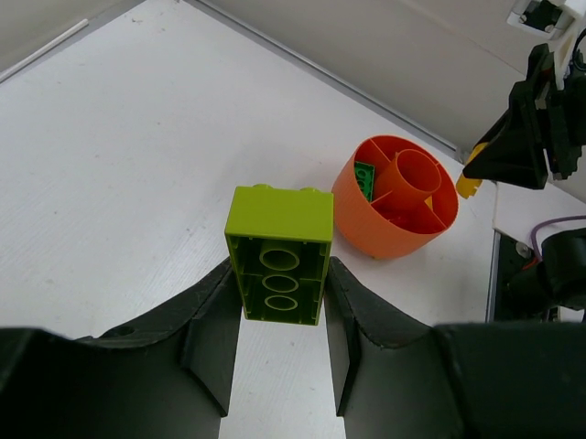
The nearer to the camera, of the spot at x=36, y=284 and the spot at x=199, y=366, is the spot at x=199, y=366.
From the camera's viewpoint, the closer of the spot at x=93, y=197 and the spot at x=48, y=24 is the spot at x=93, y=197.
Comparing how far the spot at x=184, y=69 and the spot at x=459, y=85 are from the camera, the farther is the spot at x=459, y=85.
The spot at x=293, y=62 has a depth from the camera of 25.8 inches.
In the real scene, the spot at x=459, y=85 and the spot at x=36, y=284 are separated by 27.4 inches, point to point.
